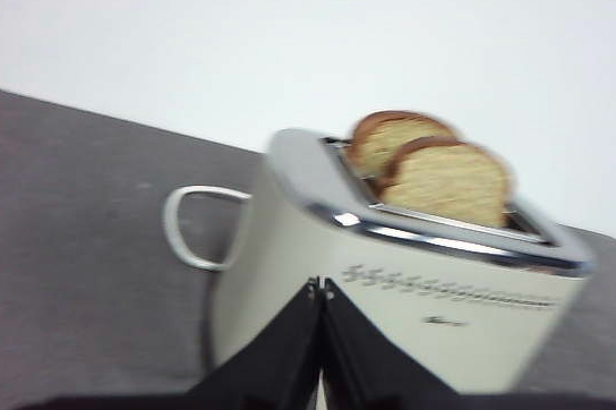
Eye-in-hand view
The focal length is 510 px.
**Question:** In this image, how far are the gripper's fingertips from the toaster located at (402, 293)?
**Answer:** Distance from the claw tips to the toaster located at (402, 293) is estimated at 20.0 cm.

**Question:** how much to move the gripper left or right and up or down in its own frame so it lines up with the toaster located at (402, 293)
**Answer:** The sideways and vertical offset from the gripper's axis to the toaster located at (402, 293) is 5.2 cm to the right and 10.1 cm down.

